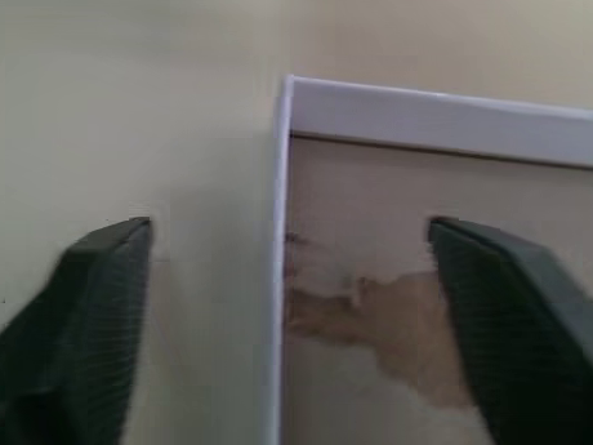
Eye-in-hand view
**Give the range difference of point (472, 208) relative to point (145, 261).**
by 33 mm

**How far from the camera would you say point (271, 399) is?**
84 mm from the camera.

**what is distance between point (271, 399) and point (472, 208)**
It comes to 70 mm.

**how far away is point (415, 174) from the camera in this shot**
126 mm from the camera.

